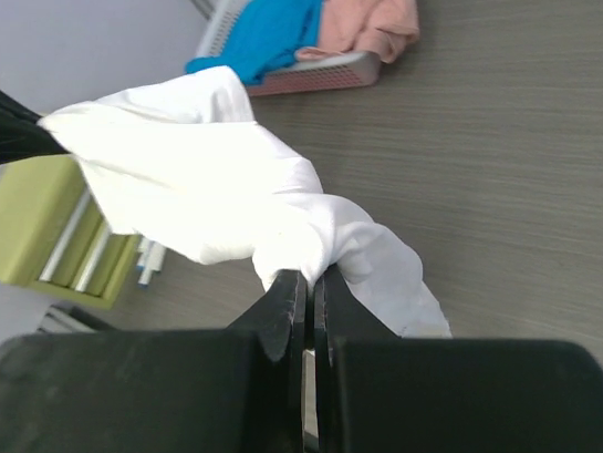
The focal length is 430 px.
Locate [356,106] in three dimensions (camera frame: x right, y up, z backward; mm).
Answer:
(88, 190, -679)

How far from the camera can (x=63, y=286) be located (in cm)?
70.2

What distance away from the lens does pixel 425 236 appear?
544 mm

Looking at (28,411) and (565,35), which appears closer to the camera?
(28,411)

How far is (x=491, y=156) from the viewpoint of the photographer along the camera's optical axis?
0.538 metres

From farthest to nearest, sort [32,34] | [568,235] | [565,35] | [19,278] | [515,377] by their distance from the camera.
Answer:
1. [32,34]
2. [19,278]
3. [565,35]
4. [568,235]
5. [515,377]

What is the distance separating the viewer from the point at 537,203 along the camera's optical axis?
0.490 m

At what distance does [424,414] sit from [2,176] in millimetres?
885

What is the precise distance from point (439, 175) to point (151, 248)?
1.644ft

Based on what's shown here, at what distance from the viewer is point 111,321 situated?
0.766 meters

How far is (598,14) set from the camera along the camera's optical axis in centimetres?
53.8

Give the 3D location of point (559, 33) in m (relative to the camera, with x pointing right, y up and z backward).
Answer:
(0.348, 0.260, -0.555)

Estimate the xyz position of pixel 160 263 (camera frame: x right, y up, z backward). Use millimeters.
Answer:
(-240, -62, -756)

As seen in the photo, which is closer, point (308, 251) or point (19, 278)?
point (308, 251)

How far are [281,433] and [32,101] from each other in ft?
2.871

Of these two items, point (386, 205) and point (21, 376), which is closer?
point (21, 376)

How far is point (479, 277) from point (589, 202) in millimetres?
146

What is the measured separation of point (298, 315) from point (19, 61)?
2.789 ft

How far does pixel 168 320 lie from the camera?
70.1 cm

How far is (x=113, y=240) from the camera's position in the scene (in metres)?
0.766

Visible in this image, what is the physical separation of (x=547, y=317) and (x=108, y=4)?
2.960ft

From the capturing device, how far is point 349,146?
2.153 feet

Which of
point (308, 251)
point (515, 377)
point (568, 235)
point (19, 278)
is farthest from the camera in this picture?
point (19, 278)
